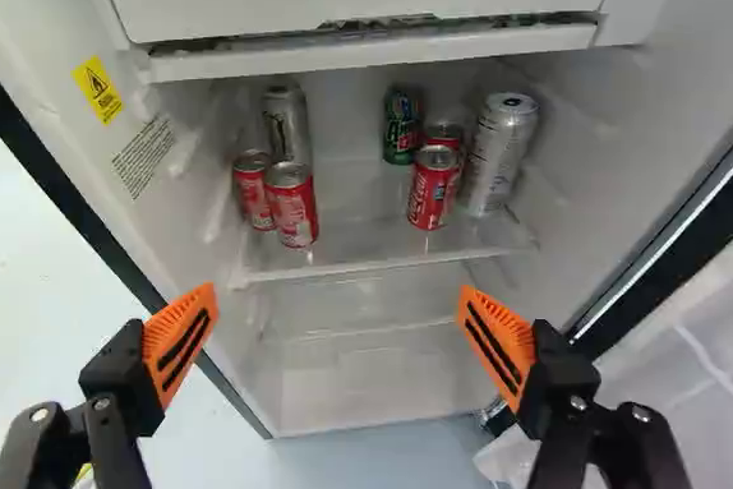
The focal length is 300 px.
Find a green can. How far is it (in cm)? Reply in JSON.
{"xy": [404, 98], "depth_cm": 46.5}
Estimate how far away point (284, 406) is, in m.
0.596
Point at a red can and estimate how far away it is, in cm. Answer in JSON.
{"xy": [434, 184], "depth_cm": 36.7}
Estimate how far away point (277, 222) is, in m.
0.389
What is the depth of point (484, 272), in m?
0.533
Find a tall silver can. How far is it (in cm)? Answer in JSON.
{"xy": [284, 107], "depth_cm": 41.4}
